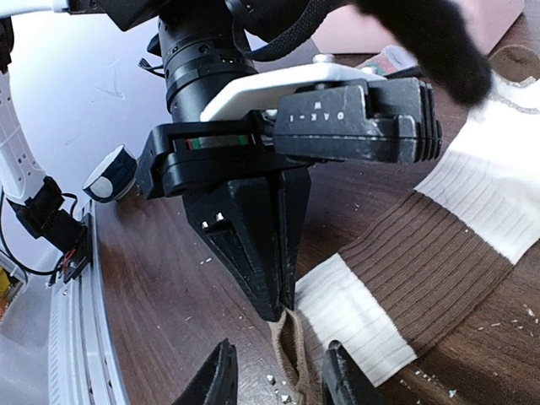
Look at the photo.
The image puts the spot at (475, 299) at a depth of 10.6 centimeters.
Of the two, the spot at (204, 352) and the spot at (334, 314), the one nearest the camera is the spot at (334, 314).
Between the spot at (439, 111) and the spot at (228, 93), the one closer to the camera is the spot at (228, 93).
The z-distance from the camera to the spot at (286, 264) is 14.2 centimeters.
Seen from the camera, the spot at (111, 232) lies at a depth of 38.8 centimeters.
